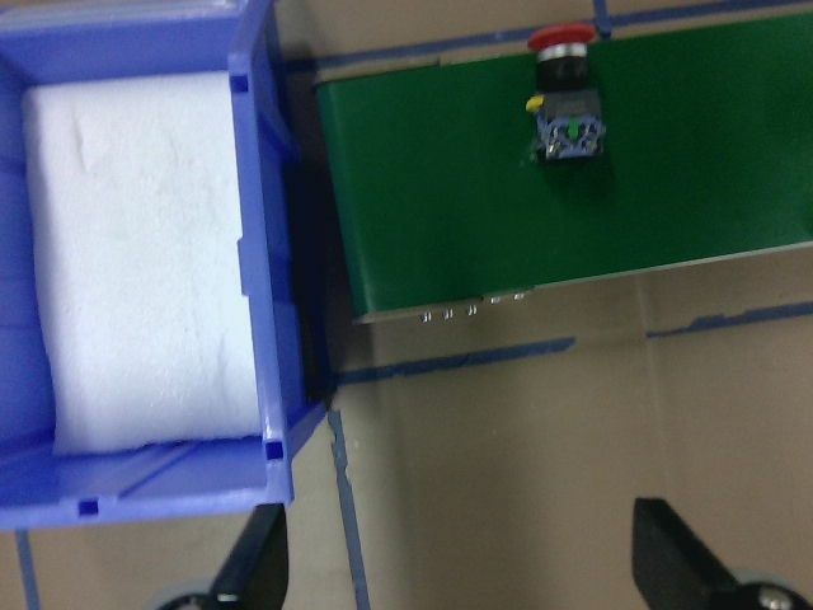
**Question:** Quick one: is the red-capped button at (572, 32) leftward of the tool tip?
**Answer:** No.

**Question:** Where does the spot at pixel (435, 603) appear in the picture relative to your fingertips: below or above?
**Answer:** Below.

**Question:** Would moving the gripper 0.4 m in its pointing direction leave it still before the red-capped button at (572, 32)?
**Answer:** No.

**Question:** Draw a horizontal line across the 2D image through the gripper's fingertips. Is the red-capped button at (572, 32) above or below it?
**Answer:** Above.

